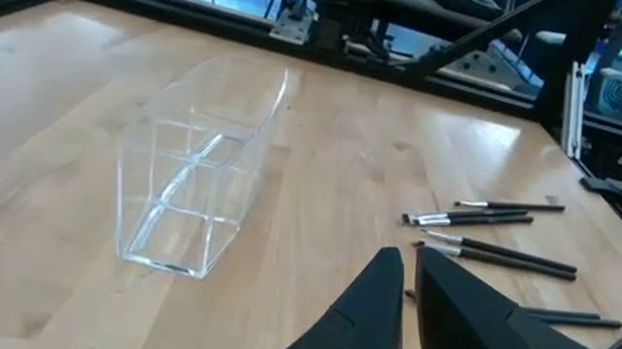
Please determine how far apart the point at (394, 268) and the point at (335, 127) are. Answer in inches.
around 17.0 in
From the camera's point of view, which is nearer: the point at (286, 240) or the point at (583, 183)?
the point at (286, 240)
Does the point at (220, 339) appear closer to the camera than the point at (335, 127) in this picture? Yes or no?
yes
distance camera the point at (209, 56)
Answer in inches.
around 23.9 in
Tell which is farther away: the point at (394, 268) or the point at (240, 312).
the point at (240, 312)
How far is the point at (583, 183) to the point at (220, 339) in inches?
around 19.0 in
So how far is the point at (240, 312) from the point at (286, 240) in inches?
around 2.9 in
